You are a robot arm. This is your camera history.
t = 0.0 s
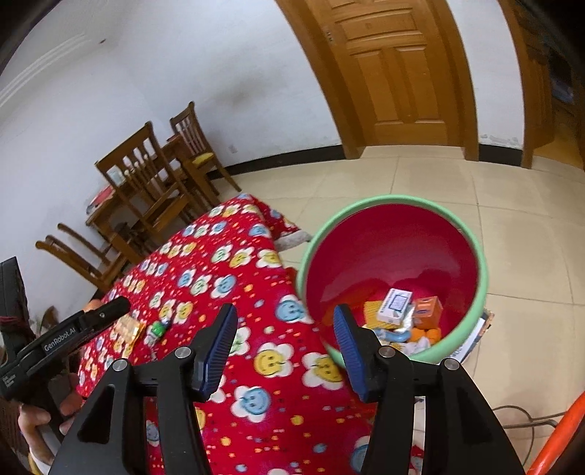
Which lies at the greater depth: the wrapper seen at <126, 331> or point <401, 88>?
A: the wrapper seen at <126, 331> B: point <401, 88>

B

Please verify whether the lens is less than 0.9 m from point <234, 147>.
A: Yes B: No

B

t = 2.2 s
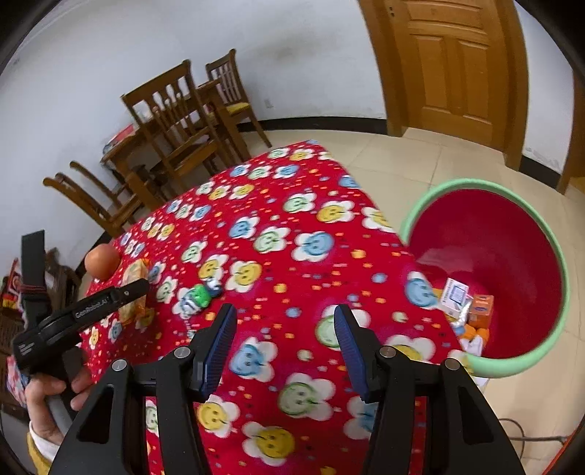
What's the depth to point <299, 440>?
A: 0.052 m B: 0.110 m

B

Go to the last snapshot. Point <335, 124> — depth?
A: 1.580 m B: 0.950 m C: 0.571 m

A

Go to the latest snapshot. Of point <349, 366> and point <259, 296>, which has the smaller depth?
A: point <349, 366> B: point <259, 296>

A

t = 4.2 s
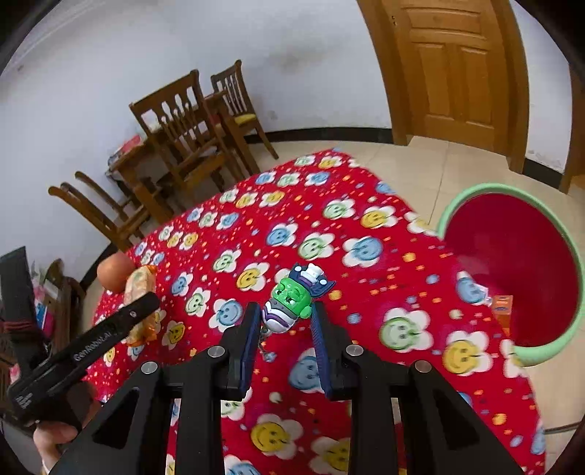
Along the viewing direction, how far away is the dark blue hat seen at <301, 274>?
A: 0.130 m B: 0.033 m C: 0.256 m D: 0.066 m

A

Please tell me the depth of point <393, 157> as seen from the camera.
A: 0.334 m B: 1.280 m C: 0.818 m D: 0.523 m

B

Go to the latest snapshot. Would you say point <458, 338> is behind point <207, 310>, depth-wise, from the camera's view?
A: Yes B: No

B

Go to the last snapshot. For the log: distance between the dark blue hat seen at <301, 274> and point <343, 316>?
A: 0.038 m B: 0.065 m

B

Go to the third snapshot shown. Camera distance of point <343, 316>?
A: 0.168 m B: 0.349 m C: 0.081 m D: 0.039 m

A

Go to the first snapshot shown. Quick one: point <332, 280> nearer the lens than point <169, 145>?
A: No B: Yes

B

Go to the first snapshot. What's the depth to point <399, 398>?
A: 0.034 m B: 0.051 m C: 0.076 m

B

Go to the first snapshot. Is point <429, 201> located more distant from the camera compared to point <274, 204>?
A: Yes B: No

B

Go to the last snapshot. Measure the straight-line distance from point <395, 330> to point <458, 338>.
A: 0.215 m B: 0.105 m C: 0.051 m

C

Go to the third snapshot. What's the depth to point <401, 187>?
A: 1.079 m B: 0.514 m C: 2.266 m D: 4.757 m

A

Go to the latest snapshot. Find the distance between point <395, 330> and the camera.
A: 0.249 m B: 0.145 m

B

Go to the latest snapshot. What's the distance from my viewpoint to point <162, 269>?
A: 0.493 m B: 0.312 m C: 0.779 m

B

